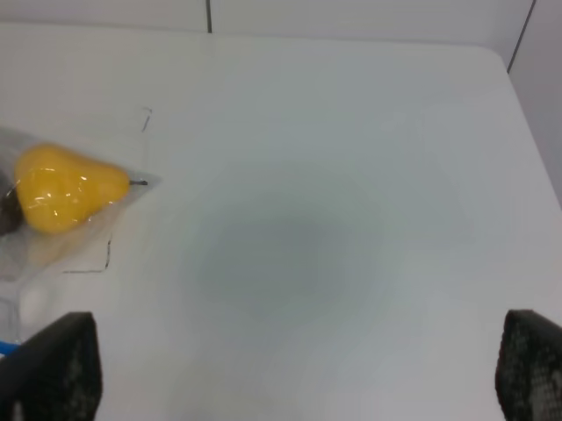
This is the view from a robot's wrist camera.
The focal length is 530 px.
which farther the surface at (85, 28) or the surface at (498, 226): the surface at (85, 28)
greater camera distance (the surface at (320, 396), the surface at (33, 39)): the surface at (33, 39)
depth of the surface at (340, 320): 42.2 cm
Distance (the surface at (462, 82), the surface at (33, 39)): 51.9 cm
true distance the surface at (85, 28) to the surface at (340, 320): 50.6 cm
the surface at (462, 82) range from camera: 62.7 cm
the surface at (235, 74) z-depth: 62.9 cm
